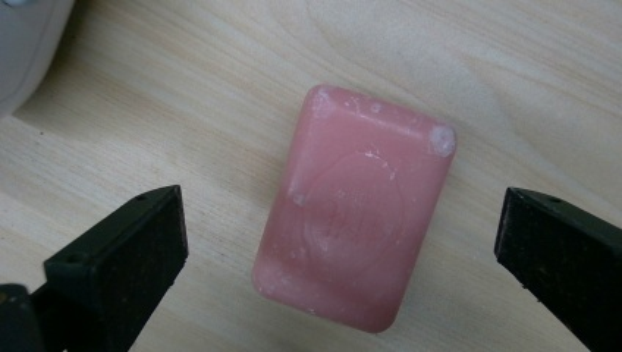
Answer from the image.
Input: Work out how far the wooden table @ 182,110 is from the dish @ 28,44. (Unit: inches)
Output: 2.0 inches
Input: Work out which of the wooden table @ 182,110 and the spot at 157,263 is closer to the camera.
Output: the spot at 157,263
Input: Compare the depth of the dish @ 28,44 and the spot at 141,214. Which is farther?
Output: the dish @ 28,44
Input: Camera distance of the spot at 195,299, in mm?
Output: 139 millimetres
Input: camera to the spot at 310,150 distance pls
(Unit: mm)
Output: 102 millimetres
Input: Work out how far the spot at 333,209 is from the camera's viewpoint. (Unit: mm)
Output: 103 millimetres
